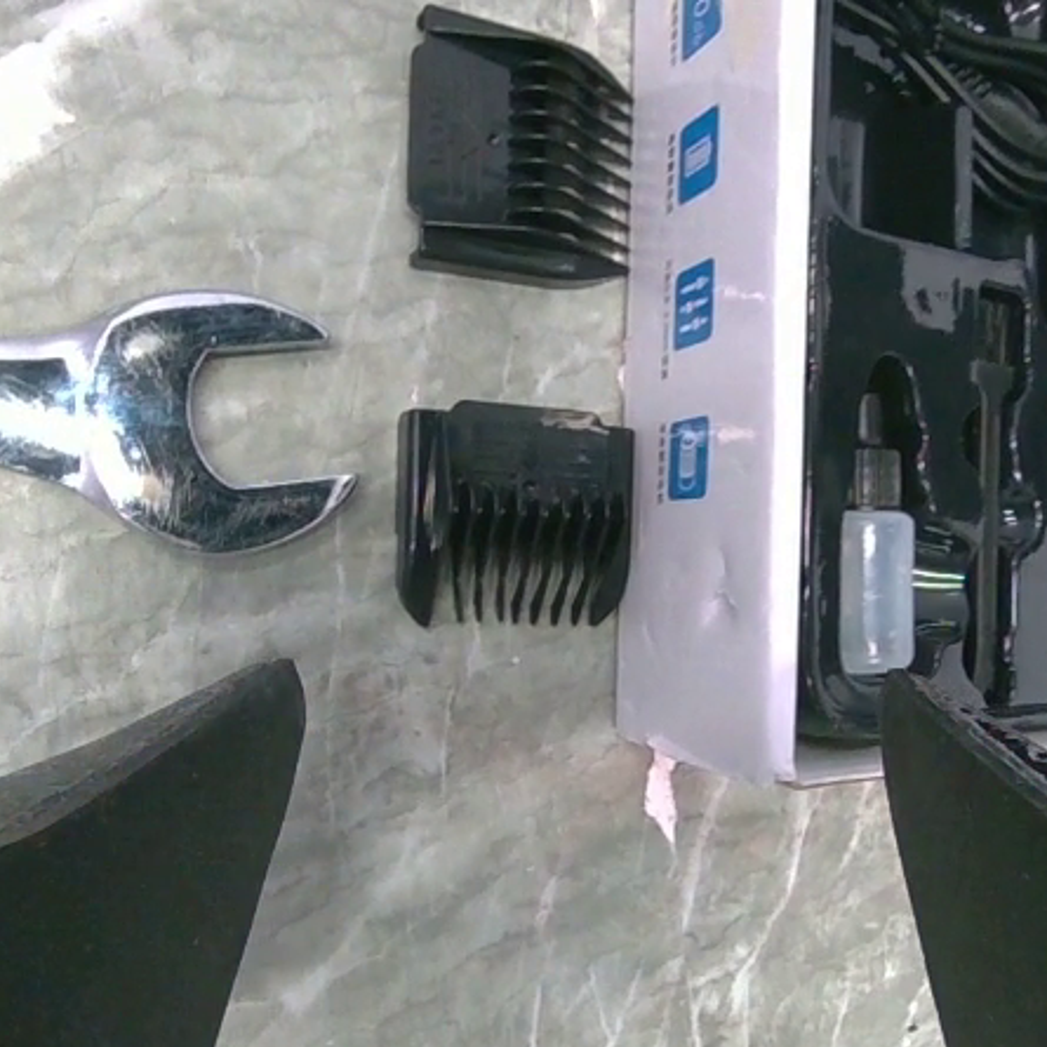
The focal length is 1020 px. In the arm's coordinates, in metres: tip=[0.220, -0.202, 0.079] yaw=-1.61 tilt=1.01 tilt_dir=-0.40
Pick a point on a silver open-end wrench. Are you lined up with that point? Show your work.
Silver open-end wrench: at (59, 405)
Where the gripper would land if lowered vertically: (434, 663)
Error right in the image: about -0.069 m
Error up in the image: about 0.044 m
Image right, in the arm's axes = (cos(yaw), sin(yaw)) = (cos(-1.61), sin(-1.61)) = (-0.039, -0.999)
Image up, in the arm's axes = (-sin(yaw), cos(yaw)) = (0.999, -0.039)
Move = error right * image right + error up * image up = -0.069 * (-0.039, -0.999) + 0.044 * (0.999, -0.039) = (0.047, 0.067) m
Goal = tip + move = (0.220, -0.202) + (0.047, 0.067) = (0.267, -0.135) m
Length of the move = sqrt(0.047^2 + 0.067^2) = 0.082 m
Lined up (within 0.02 m)? 0.082 >= 0.02, so no
